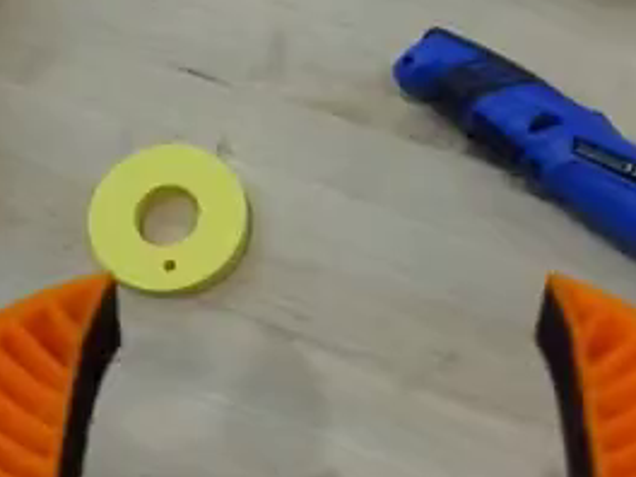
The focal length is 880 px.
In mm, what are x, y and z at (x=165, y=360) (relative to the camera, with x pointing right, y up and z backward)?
(-83, -66, -478)

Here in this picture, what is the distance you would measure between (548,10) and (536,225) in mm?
145

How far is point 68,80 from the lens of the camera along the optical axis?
0.546m

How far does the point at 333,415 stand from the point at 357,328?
49 mm

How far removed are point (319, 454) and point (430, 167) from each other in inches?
6.93

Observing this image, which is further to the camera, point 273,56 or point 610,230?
point 273,56

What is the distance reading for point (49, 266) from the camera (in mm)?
501

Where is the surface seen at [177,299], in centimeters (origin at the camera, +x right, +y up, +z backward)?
(-7.9, -3.4, -49.1)

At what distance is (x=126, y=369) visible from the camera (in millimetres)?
477

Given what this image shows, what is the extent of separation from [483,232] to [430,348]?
0.074m

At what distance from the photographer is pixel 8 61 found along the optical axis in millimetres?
553

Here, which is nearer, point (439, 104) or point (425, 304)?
point (425, 304)

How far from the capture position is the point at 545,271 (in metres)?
0.488

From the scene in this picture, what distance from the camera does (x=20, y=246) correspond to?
0.507m

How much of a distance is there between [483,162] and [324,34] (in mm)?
129

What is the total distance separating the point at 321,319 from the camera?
483 mm

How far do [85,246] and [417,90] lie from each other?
0.699 feet

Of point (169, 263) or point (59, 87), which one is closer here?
point (169, 263)

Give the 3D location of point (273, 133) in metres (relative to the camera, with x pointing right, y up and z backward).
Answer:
(-0.027, 0.063, -0.526)

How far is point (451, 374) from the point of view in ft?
1.539

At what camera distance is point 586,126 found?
0.476m
